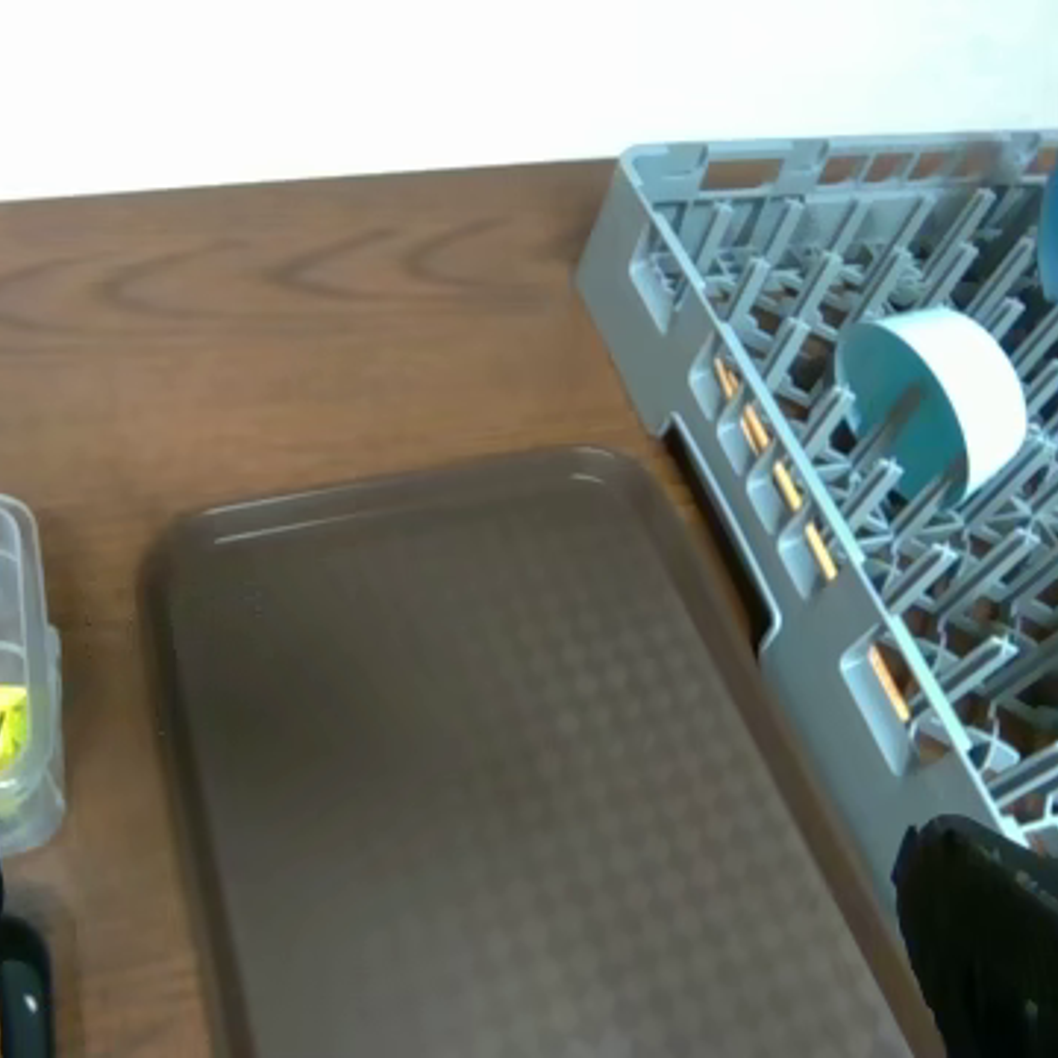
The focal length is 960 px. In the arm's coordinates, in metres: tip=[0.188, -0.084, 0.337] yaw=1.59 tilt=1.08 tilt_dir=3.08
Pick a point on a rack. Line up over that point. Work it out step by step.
Rack: at (891, 677)
Where the gripper would land: below the picture
Offset right in the picture ≈ 0.265 m
Offset up in the picture ≈ 0.191 m
Picture right, in the arm's axes = (cos(yaw), sin(yaw)) = (cos(1.59), sin(1.59)) = (-0.019, 1.000)
Picture up, in the arm's axes = (-sin(yaw), cos(yaw)) = (-1.000, -0.019)
Move = offset right × picture right + offset up × picture up = 0.265 × (-0.019, 1.000) + 0.191 × (-1.000, -0.019) = (-0.196, 0.261) m
Target = tip + move = (0.188, -0.084) + (-0.196, 0.261) = (-0.008, 0.177) m
Distance to move = √((-0.196)² + 0.261²) = 0.326 m
Lined up before moving (within 0.02 m)? 0.326 ≥ 0.02, so no
